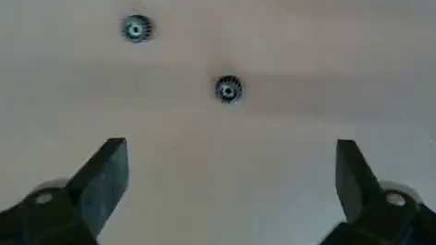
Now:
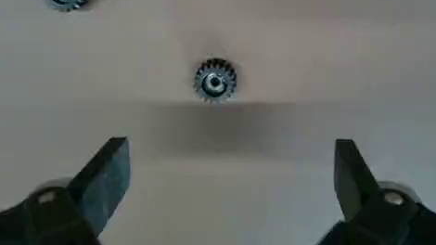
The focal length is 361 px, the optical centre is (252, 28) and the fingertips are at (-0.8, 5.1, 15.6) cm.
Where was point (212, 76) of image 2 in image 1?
[226, 88]
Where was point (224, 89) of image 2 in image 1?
[234, 95]
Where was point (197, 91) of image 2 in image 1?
[216, 97]
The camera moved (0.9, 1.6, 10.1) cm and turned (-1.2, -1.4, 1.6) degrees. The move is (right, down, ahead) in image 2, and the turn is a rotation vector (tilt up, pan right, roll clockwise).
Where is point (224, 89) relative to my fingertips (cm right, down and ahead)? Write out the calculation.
Same point in image 1: (234, 95)
Lens distortion: small
Corrected for the turn = (234, 95) rotated by (1.2, 1.4, -1.6) degrees = (245, 88)
Shift in x = 245 - 224 = 21 px
Pixels from centre = 245 - 252 = -7 px
Depth = (focal length * move right - pixels from centre * move ahead) / shift = (361 * 0.9 - (-7) * 10.1) / 21 = (324.9 - (-70.7)) / 21 = 395.6 / 21 = 18.8 cm
Right of the camera = (x - centre x) * depth / focal length = (224 - 252) * 18.8 / 361 = -1.5 cm
Down from the camera = (y - centre y) * depth / focal length = (89 - 28) * 18.8 / 361 = 3.2 cm
Offset = (right, down, depth) - fingertips = (-1.5, 3.2, 18.8) - (-0.8, 5.1, 15.6) = (-0.7, -1.9, 3.2) cm
Between the fingers? no
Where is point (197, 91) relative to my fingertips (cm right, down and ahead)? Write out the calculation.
Same point in image 1: (216, 97)
Lens distortion: small
Corrected for the turn = (216, 97) rotated by (1.2, 1.4, -1.6) degrees = (227, 90)
Shift in x = 227 - 197 = 30 px
Pixels from centre = 227 - 252 = -25 px
Depth = (focal length * move right - pixels from centre * move ahead) / shift = (361 * 0.9 - (-25) * 10.1) / 30 = (324.9 - (-252.5)) / 30 = 577.4 / 30 = 19.2 cm
Right of the camera = (x - centre x) * depth / focal length = (197 - 252) * 19.2 / 361 = -2.9 cm
Down from the camera = (y - centre y) * depth / focal length = (91 - 28) * 19.2 / 361 = 3.4 cm
Offset = (right, down, depth) - fingertips = (-2.9, 3.4, 19.2) - (-0.8, 5.1, 15.6) = (-2.1, -1.7, 3.6) cm
Between the fingers? no
